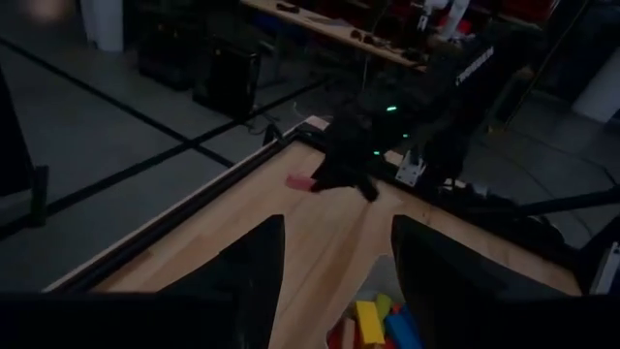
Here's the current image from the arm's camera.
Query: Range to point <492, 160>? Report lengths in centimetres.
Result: Around 317 cm
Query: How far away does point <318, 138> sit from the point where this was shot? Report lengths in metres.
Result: Around 0.87 m
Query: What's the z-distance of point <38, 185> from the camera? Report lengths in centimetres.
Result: Around 153 cm
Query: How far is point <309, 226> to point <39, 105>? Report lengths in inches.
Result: Around 96 in
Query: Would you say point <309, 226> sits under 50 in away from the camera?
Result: Yes
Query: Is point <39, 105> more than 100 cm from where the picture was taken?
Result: Yes
